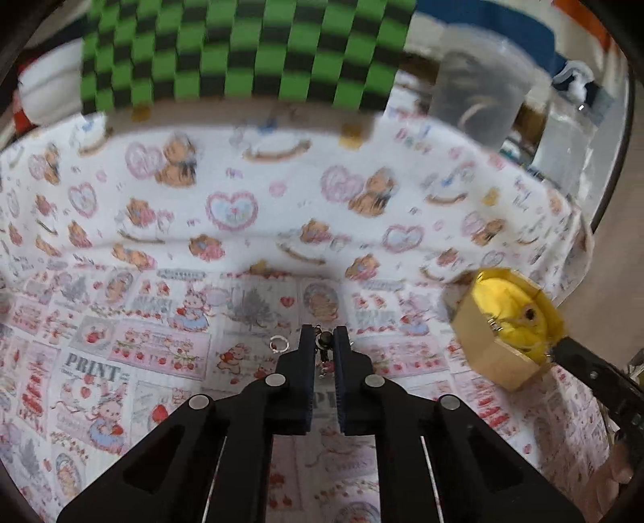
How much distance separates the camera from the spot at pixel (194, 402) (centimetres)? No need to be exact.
The spot at pixel (194, 402) has a depth from the camera of 7 cm.
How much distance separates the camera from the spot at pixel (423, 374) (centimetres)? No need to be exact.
The spot at pixel (423, 374) has a depth from the camera of 16 cm.
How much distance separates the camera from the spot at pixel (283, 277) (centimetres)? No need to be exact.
The spot at pixel (283, 277) has a depth from the camera of 20 cm.
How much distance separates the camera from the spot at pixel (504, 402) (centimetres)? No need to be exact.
The spot at pixel (504, 402) has a depth from the camera of 14 cm.
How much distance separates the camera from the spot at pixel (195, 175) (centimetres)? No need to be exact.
The spot at pixel (195, 175) has a depth from the camera of 13 cm.
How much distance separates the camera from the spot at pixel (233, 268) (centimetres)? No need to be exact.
The spot at pixel (233, 268) has a depth from the camera of 19 cm.
